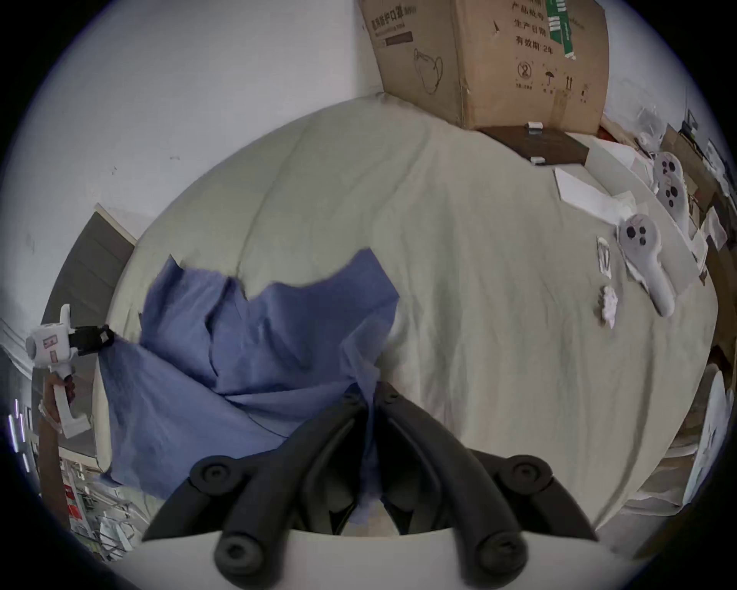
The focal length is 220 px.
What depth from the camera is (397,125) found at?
0.37 m

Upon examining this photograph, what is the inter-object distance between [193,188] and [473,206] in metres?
0.98

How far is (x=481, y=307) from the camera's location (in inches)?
6.44

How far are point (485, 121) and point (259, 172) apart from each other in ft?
1.66

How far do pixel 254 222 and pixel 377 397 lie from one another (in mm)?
324

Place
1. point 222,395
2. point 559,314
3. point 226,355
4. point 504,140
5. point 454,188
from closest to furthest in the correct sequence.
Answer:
1. point 559,314
2. point 222,395
3. point 226,355
4. point 454,188
5. point 504,140

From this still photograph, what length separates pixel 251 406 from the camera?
6.45 inches

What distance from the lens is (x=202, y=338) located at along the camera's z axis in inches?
8.62

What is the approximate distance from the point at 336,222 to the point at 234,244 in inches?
6.90

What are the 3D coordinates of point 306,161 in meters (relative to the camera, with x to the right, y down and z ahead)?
(-0.123, -0.263, 0.367)

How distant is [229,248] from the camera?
29.2cm

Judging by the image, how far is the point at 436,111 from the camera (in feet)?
1.22

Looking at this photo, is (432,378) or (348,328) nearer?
(432,378)

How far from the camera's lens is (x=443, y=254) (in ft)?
0.64

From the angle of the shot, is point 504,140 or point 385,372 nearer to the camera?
point 385,372

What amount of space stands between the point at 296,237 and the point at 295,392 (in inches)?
7.18

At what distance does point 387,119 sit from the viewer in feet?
1.32

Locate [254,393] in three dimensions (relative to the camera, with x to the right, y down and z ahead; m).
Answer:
(-0.104, 0.089, 0.168)

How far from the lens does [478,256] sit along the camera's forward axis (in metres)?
0.18

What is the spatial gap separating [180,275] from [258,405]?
0.997 ft

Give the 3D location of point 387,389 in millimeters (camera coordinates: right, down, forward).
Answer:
(9, 45, 97)

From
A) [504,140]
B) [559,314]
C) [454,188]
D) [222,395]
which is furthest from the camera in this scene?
[504,140]
